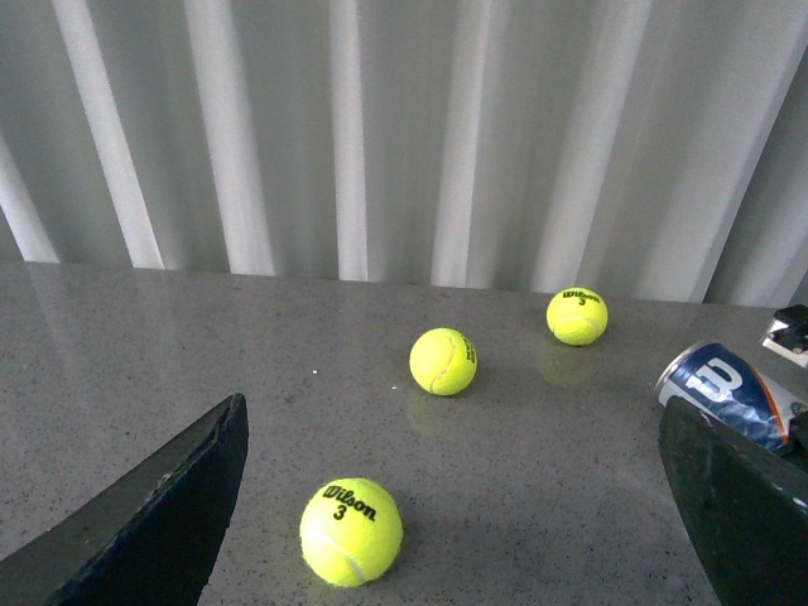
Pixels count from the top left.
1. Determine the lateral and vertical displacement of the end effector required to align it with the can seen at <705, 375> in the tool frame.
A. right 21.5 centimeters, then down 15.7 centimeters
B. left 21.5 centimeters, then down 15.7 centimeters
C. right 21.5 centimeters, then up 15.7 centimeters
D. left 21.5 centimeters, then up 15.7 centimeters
A.
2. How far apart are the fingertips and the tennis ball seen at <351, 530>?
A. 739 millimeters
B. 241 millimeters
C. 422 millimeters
B.
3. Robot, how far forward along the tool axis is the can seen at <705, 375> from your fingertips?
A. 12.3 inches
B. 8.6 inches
B.
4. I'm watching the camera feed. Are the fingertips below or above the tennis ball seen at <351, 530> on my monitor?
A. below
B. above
B.
